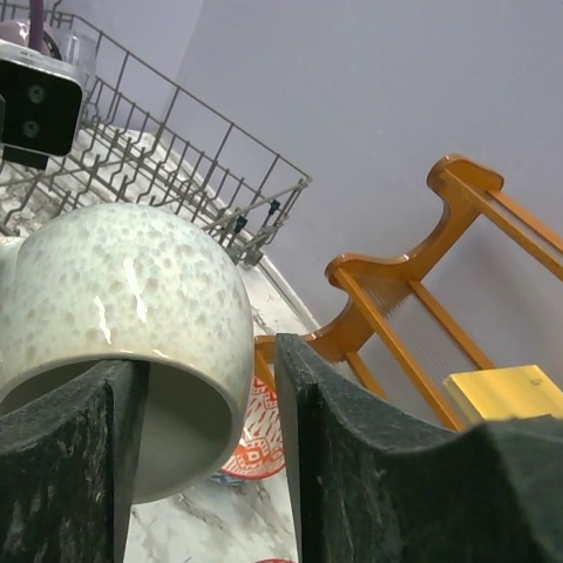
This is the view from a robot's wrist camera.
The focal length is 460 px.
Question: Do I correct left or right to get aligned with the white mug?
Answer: left

